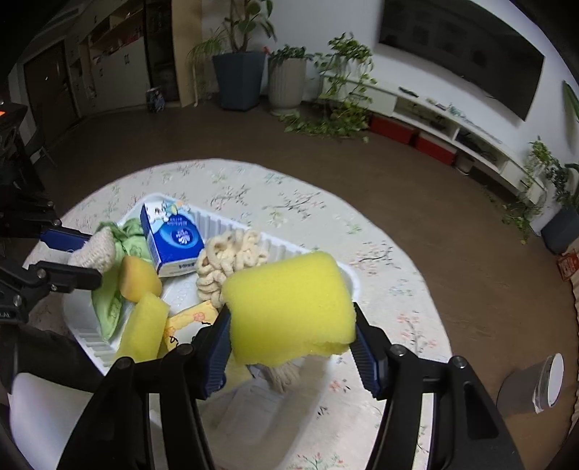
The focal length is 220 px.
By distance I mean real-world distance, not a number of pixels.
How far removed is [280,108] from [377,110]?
0.703m

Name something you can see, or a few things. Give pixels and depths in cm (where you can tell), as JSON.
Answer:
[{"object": "grey cylinder", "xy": [536, 387]}, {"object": "yellow sponge", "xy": [290, 300], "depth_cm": 11.1}]

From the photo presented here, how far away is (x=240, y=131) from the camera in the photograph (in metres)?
1.321

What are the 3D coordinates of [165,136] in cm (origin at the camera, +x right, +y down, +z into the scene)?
(-93.5, -86.2, 131.9)

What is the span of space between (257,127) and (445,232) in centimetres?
133.7

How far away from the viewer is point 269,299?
11.2cm

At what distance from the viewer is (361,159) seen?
1.178 metres

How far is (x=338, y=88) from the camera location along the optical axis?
3.705 ft

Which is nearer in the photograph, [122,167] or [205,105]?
[122,167]

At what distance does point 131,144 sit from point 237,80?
0.980 meters

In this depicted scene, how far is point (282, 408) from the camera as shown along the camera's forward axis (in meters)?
0.142

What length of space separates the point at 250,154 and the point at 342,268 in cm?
113.9

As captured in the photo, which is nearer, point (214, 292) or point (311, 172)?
point (214, 292)

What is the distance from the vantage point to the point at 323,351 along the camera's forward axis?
108 millimetres

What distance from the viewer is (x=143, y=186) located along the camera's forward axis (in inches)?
11.16

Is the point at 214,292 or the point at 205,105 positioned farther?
the point at 205,105

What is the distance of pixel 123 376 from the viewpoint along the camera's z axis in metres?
0.055

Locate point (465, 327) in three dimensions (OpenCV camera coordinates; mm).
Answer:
(702, 305, 639)
